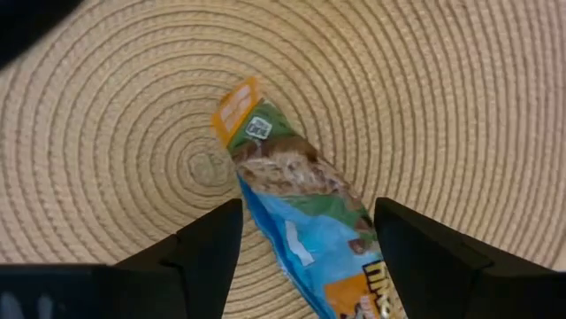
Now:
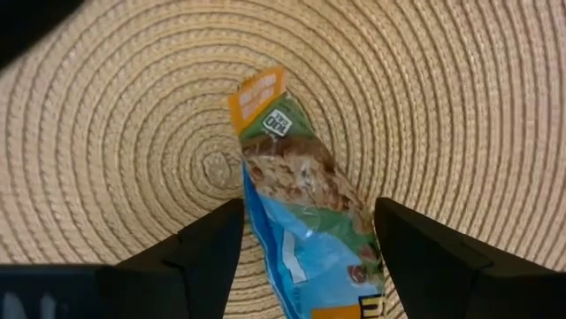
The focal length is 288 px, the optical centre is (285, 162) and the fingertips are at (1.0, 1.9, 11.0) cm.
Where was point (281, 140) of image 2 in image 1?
[264, 142]
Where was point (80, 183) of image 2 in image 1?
[72, 183]
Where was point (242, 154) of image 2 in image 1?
[230, 158]
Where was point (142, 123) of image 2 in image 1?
[132, 126]
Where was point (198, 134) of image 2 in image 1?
[184, 136]
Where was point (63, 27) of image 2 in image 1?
[56, 37]
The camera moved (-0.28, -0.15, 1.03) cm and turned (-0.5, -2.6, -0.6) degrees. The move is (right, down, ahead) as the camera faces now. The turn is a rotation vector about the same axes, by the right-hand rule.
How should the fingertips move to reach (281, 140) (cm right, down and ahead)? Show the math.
Same point in image 1: (264, 142)
Lens distortion: small
With the camera's turn undone = (264, 142) rotated by (0.5, 2.6, 0.6) degrees = (277, 139)
Parallax in x = 277 - 281 = -4 px, too small to triangulate
Depth ≈ 9.4 cm
Right of the camera = (x - centre x) × depth / focal length = (281 - 285) × 9.4 / 288 = -0.1 cm
Down from the camera = (y - centre y) × depth / focal length = (140 - 162) × 9.4 / 288 = -0.7 cm
Offset = (right, down, depth) - fingertips = (-0.1, -0.7, 9.4) - (1.0, 1.9, 11.0) = (-1.1, -2.6, -1.6) cm
Would closing now pinch that exact spot? no
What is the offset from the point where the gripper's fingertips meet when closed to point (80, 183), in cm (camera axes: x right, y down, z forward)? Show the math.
Same point in image 1: (72, 183)
Lens distortion: small
With the camera's turn undone = (72, 183) rotated by (0.5, 2.6, 0.6) degrees = (91, 178)
Parallax in x = 91 - 80 = 11 px
Pixels from centre = 91 - 285 = -194 px
Depth = (focal length × move right - pixels from centre × move ahead) / parallax = (288 × (-0.28) - (-194) × 1.03) / 11 = (-80.64 - (-199.82)) / 11 = 119.18 / 11 = 10.8 cm
Right of the camera = (x - centre x) × depth / focal length = (80 - 285) × 10.8 / 288 = -7.7 cm
Down from the camera = (y - centre y) × depth / focal length = (183 - 162) × 10.8 / 288 = 0.8 cm
Offset = (right, down, depth) - fingertips = (-7.7, 0.8, 10.8) - (1.0, 1.9, 11.0) = (-8.7, -1.1, -0.2) cm
Would closing now pinch that exact spot? no
